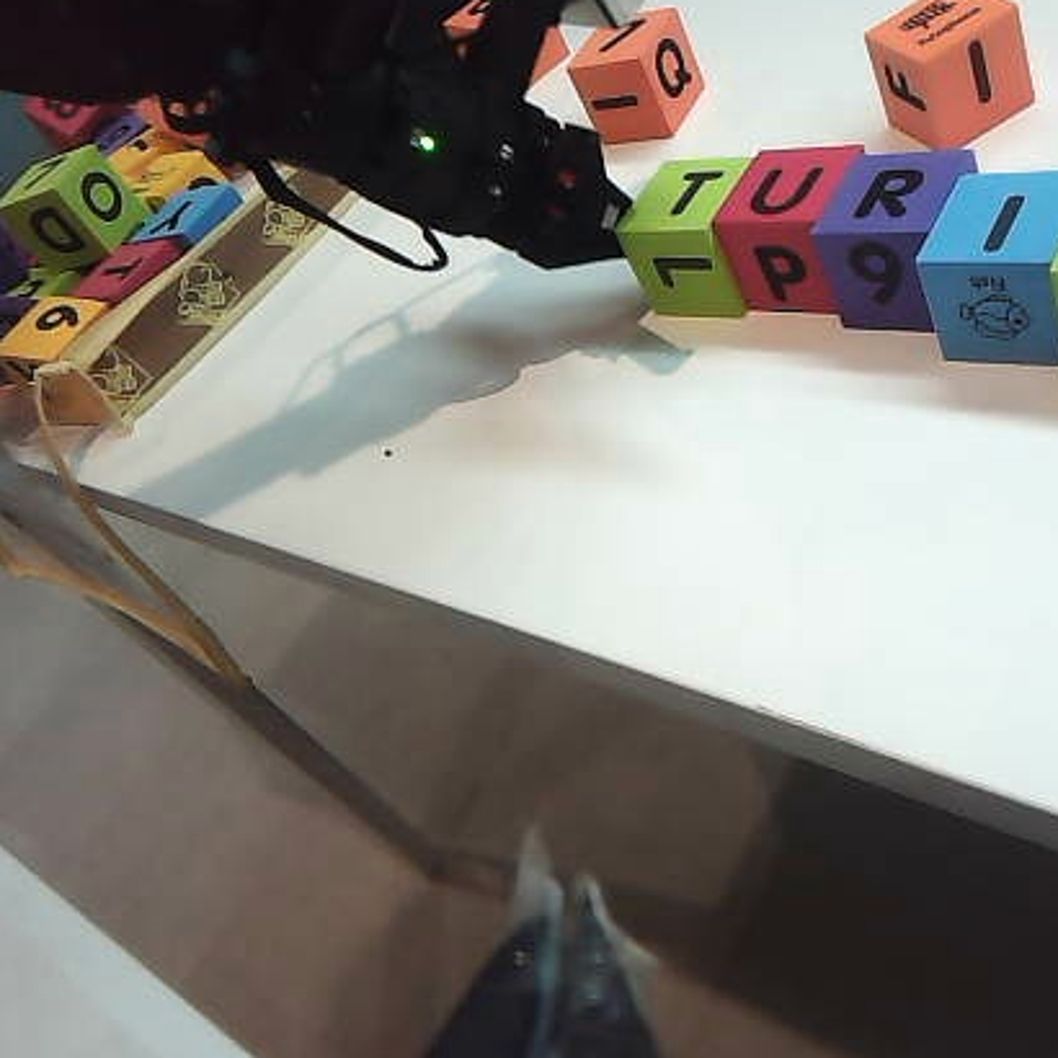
Query: Where would you grab the orange block at pixel x=948, y=60, its left or right side, to pull it out toward the nearest side edge of the image?
Result: right
Query: Turning the photo upside down by flipping it top to bottom, on which side would the orange block at pixel x=948, y=60 appear, left or right?
Result: right
